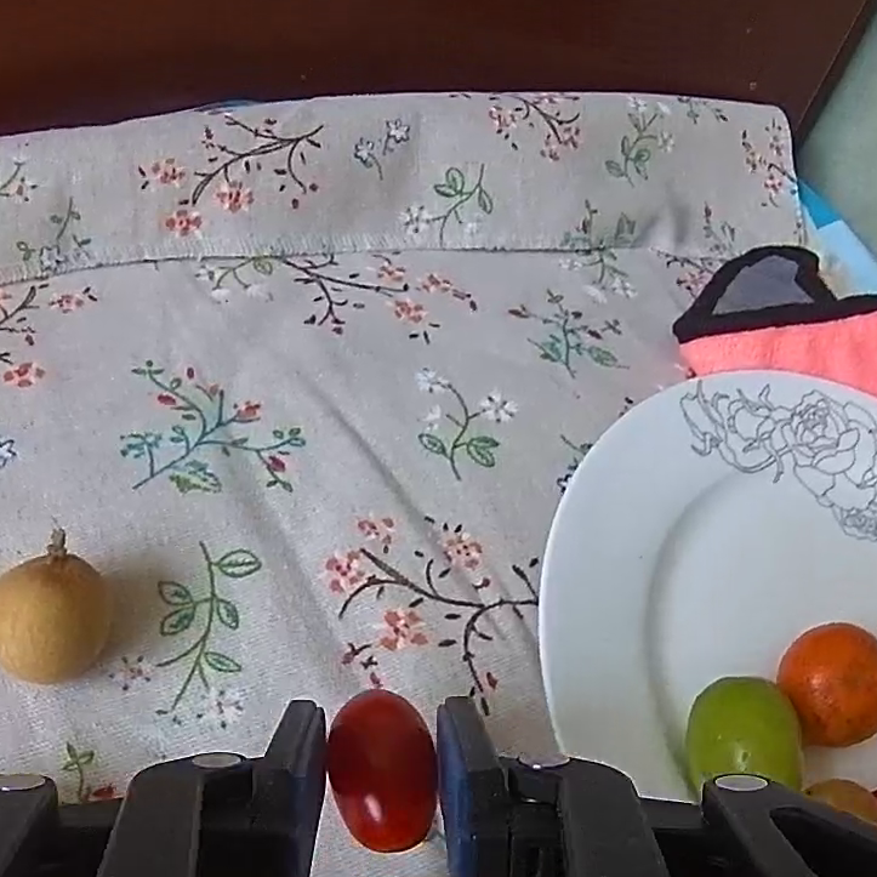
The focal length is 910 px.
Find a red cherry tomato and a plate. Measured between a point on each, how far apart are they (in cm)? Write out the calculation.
Red cherry tomato: pixel (380, 767), depth ≈ 13.9 cm
Plate: pixel (753, 540), depth ≈ 24.4 cm
Gap in the image plane ≈ 11.0 cm
Depth gap = 24.4 − 13.9 = 10.5 cm
Distance = √(gap in the image plane² + depth gap²) = √(11.0² + 10.5²) = 15.2 cm
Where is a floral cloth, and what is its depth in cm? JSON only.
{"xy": [147, 394], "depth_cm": 24.1}
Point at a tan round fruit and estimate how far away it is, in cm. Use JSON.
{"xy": [46, 615], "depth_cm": 17.3}
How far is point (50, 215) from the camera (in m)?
0.254
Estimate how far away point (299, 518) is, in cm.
22.6
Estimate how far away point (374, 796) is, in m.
0.138
